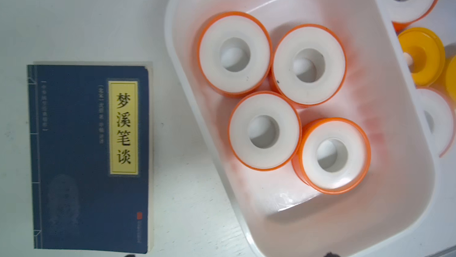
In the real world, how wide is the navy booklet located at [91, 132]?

around 13 centimeters

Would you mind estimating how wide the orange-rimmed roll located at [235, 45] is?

around 7 centimeters

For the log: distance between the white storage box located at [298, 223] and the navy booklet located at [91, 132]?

around 24 centimeters

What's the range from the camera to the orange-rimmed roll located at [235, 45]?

around 21 centimeters

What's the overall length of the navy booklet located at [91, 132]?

around 18 centimeters

